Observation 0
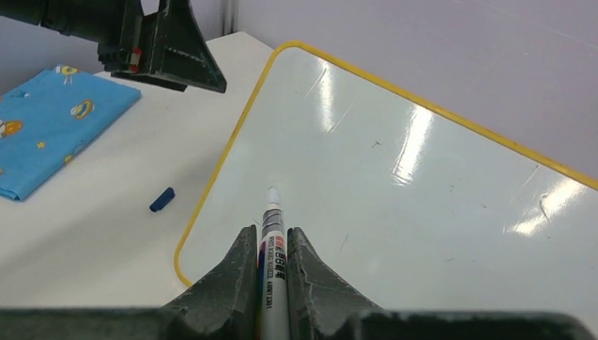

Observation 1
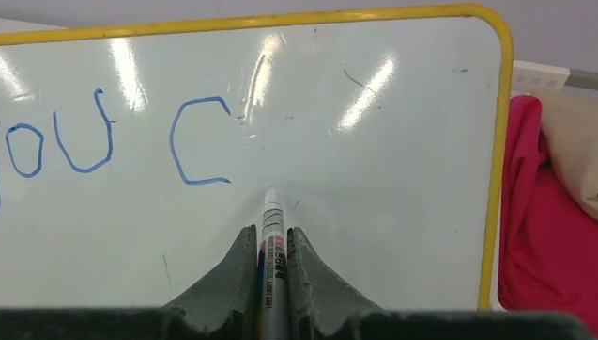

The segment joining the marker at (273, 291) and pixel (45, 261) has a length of 206mm.
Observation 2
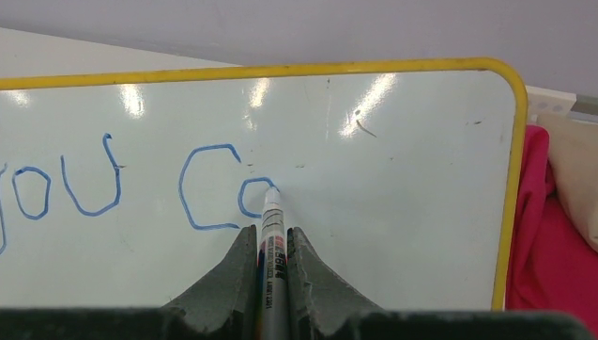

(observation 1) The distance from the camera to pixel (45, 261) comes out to 242mm.
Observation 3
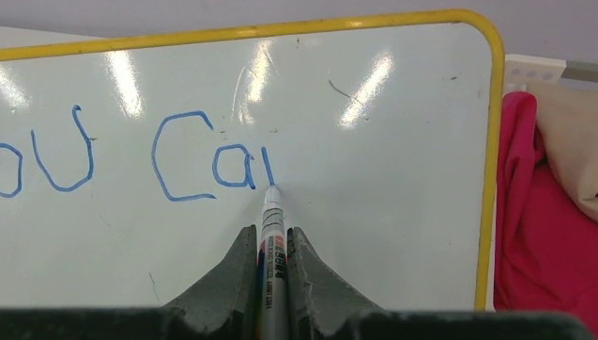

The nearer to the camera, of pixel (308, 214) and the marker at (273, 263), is the marker at (273, 263).
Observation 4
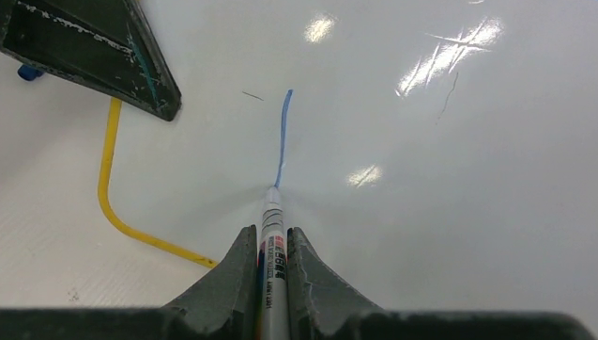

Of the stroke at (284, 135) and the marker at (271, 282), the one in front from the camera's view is the marker.
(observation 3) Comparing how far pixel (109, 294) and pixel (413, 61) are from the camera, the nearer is pixel (413, 61).
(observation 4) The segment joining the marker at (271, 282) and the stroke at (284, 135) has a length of 112mm.
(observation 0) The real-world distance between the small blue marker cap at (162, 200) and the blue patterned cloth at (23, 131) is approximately 249mm.
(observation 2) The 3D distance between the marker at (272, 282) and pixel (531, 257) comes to 294mm.
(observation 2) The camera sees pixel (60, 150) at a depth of 216mm.
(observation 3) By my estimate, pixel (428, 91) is 209mm from the camera.
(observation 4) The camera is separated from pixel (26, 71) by 304mm.
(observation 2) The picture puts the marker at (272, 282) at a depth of 111mm.
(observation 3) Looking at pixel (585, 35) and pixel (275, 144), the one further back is pixel (585, 35).
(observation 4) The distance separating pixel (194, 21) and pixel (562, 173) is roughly 191mm.
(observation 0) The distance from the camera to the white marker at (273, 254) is 131mm.
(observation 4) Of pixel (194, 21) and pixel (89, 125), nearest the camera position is pixel (194, 21).
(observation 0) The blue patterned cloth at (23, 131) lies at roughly 579mm from the camera.
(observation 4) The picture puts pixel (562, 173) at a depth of 200mm.
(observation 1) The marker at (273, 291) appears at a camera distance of 105mm.
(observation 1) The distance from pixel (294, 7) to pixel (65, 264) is 432mm.
